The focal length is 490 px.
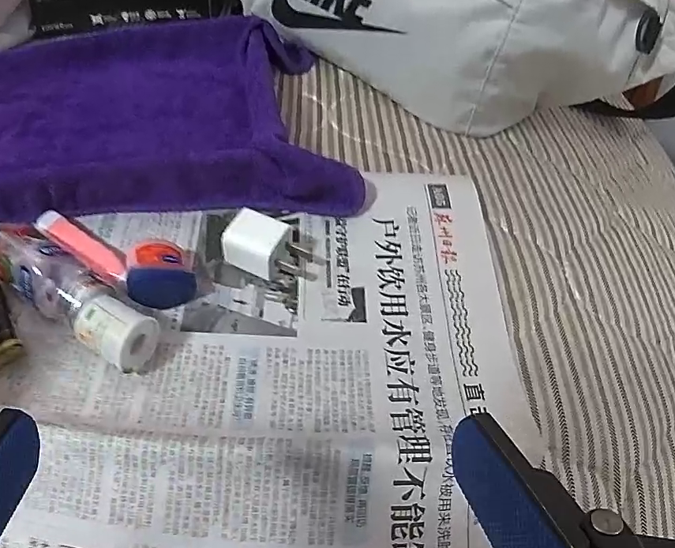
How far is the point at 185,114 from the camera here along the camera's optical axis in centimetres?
33.9

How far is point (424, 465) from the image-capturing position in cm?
19.5

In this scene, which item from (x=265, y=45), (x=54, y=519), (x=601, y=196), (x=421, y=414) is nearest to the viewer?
(x=54, y=519)

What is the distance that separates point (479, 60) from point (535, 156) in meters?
0.099

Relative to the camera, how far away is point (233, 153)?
0.263 m

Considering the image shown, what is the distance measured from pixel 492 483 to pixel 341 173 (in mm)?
212

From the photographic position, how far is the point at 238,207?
0.287 m

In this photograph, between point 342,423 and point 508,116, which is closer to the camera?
point 342,423

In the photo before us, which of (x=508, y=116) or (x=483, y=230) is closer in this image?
(x=483, y=230)

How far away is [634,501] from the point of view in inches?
7.85

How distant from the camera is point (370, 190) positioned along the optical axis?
0.300 m

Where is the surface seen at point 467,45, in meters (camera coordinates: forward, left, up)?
(0.298, -0.094, 0.153)

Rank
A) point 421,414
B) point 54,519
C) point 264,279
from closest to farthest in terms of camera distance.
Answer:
point 54,519 < point 421,414 < point 264,279

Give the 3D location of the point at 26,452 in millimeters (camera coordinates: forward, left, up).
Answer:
(87, 68, -41)

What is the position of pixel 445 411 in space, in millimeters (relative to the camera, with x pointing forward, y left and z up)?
(218, -52, -63)

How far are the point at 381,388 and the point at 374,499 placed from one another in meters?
0.054

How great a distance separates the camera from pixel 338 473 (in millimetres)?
191

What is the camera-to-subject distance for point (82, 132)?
0.320 metres

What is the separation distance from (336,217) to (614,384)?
0.630ft

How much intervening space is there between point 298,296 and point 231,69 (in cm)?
23.1

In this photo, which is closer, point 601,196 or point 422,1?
point 422,1

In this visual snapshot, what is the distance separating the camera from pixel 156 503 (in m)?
0.174

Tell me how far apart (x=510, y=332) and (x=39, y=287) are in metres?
0.248
